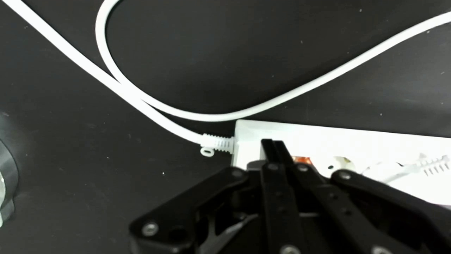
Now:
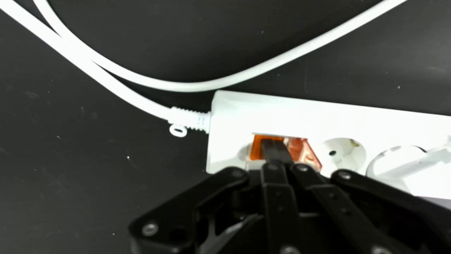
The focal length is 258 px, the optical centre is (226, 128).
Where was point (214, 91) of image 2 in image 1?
[235, 120]
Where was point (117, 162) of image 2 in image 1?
[154, 177]
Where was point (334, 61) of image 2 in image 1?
[329, 96]
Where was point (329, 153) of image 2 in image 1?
[328, 168]
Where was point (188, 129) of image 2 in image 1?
[215, 150]
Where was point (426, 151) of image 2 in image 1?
[402, 165]
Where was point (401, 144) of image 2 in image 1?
[383, 159]
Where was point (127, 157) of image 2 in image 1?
[163, 173]
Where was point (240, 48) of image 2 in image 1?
[256, 88]
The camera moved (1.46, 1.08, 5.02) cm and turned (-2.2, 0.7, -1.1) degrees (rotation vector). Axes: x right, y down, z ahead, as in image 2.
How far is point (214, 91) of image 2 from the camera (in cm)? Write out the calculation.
Same point in image 1: (235, 120)
Lens distortion: small
Corrected for the turn = (235, 120) rotated by (2.2, -0.7, 1.1) degrees = (232, 110)
Shift in y = 110 - 91 = 19 px
Pixels from centre = 110 - 128 = -18 px
Depth = (focal length * move down - pixels from centre * move ahead) / shift = (258 * 1.08 - (-18) * 5.02) / 19 = (278.64 - (-90.36)) / 19 = 369 / 19 = 19.4 cm
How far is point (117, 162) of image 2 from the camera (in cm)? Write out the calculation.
Same point in image 1: (154, 177)
Lens distortion: small
Corrected for the turn = (154, 177) rotated by (2.2, -0.7, 1.1) degrees = (150, 166)
Shift in x = 150 - 117 = 33 px
Pixels from centre = 150 - 226 = -76 px
Depth = (focal length * move right - pixels from centre * move ahead) / shift = (258 * 1.46 - (-76) * 5.02) / 33 = (376.68 - (-381.52)) / 33 = 758.2 / 33 = 23.0 cm
